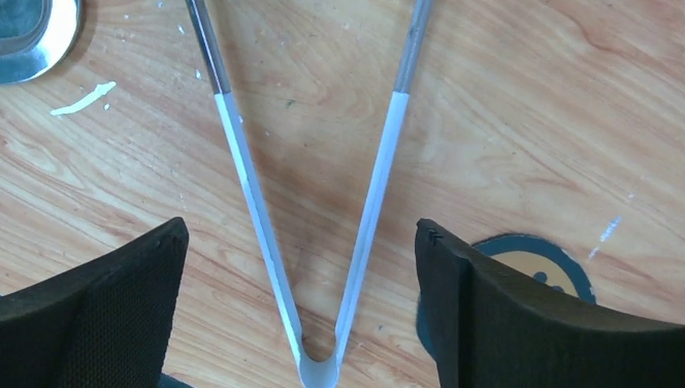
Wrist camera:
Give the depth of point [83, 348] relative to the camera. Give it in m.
About 0.08 meters
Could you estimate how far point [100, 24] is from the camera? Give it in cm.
About 19 centimeters
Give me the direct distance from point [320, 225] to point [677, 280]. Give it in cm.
About 19 centimeters
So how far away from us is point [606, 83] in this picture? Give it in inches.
About 8 inches
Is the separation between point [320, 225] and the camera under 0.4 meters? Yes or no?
Yes
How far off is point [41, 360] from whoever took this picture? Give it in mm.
About 71 millimeters
